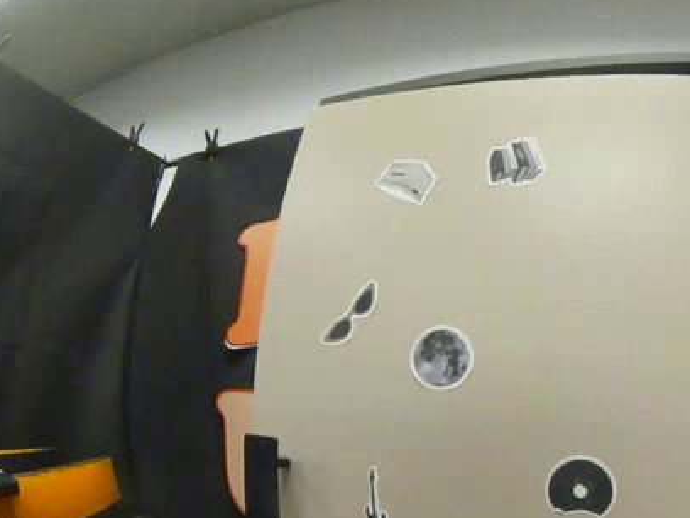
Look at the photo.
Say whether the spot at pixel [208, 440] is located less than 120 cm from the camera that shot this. yes
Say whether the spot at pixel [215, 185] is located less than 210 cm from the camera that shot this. yes
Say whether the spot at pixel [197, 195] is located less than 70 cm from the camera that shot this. no
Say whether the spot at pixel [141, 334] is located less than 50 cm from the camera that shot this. no
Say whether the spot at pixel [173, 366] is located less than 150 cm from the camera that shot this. yes
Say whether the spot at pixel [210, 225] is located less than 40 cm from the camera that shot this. no
